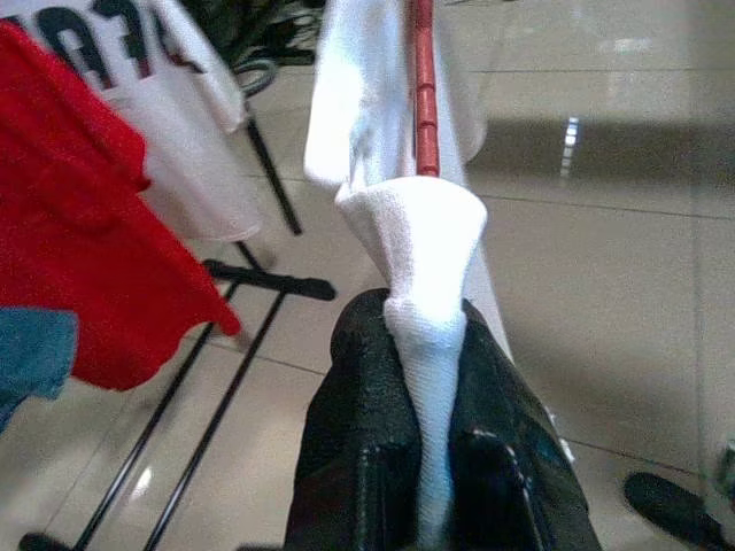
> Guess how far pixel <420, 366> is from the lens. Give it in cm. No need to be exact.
6 cm
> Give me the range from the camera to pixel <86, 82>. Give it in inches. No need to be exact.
25 in
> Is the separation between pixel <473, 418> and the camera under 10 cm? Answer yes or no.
yes
